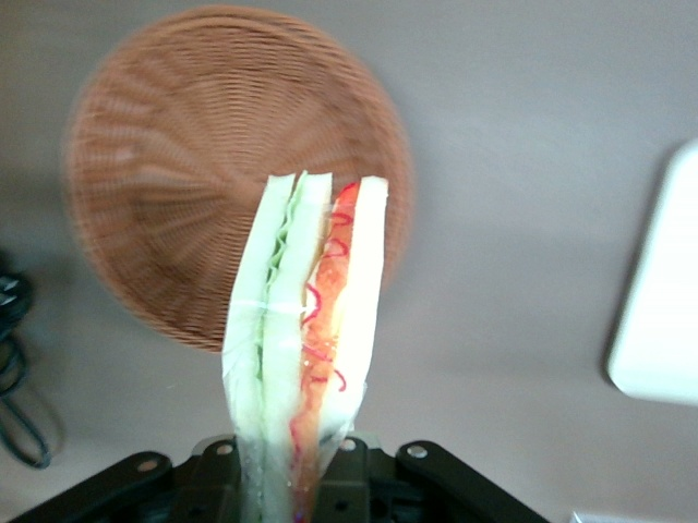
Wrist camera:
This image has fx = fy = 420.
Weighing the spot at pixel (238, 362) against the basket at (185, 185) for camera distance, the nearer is the spot at pixel (238, 362).
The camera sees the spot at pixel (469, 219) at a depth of 42.2 cm.
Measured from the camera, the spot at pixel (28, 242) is 42.4 cm away.
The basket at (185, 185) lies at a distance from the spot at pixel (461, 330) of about 31.6 cm.
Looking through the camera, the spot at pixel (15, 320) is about 42.5 cm away.
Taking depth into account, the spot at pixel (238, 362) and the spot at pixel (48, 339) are 44.6 cm apart.
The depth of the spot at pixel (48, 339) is 44.8 cm.
